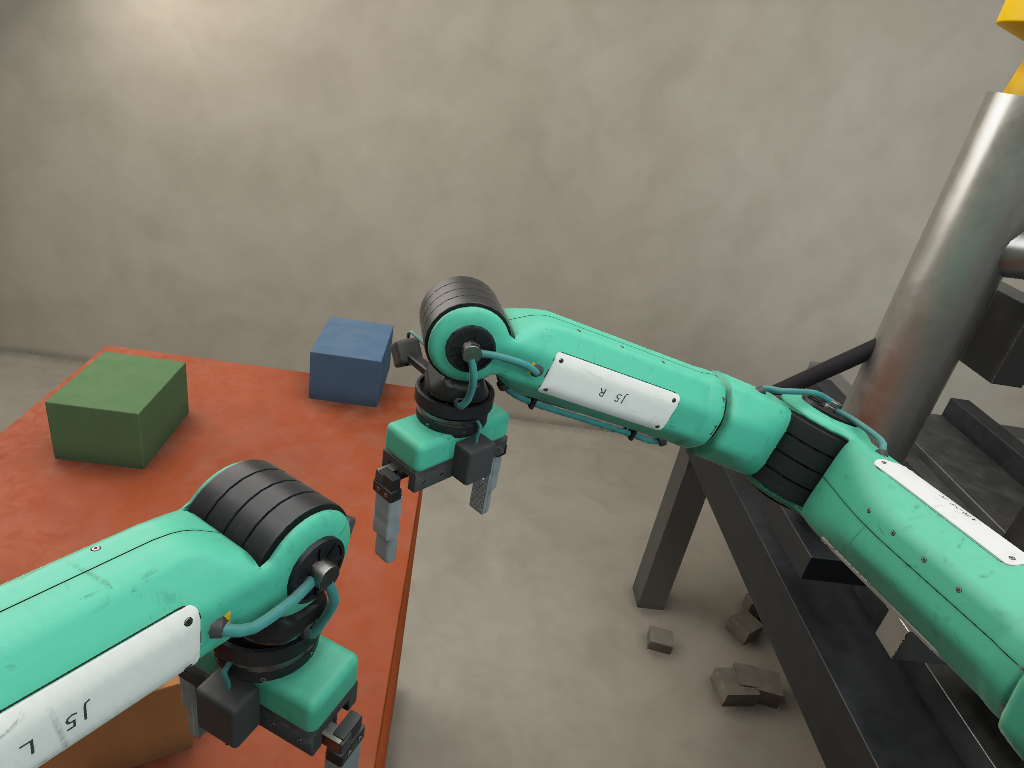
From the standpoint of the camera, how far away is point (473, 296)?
0.533 metres

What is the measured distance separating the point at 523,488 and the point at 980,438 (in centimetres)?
155.7

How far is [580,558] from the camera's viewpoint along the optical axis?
2370 mm

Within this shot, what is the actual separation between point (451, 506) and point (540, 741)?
946 mm

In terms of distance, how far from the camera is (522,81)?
2.458 meters

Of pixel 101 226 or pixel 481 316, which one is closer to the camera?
pixel 481 316

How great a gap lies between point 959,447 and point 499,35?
193.8 cm

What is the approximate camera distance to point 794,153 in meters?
2.598

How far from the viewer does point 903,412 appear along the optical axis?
1.036m

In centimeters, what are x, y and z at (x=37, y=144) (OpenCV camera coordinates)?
(-177.8, -89.7, 252.6)

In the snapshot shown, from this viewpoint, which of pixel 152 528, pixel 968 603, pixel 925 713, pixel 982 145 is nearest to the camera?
pixel 152 528

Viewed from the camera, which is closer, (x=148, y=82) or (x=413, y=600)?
(x=413, y=600)

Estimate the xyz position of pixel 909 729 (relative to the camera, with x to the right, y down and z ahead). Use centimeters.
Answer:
(63.3, 55.0, 107.3)

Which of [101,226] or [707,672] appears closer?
[707,672]

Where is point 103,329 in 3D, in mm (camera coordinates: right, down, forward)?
(-1747, -233, 2883)

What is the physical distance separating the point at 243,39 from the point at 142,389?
185.5cm

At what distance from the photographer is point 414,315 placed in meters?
2.881

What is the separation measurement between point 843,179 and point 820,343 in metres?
0.711

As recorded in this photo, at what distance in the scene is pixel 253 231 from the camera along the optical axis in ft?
8.850

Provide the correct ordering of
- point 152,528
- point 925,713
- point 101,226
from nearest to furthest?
point 152,528 → point 925,713 → point 101,226

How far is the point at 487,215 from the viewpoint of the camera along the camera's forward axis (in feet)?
8.813

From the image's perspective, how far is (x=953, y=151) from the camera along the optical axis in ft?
8.551

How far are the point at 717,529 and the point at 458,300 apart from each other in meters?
2.377
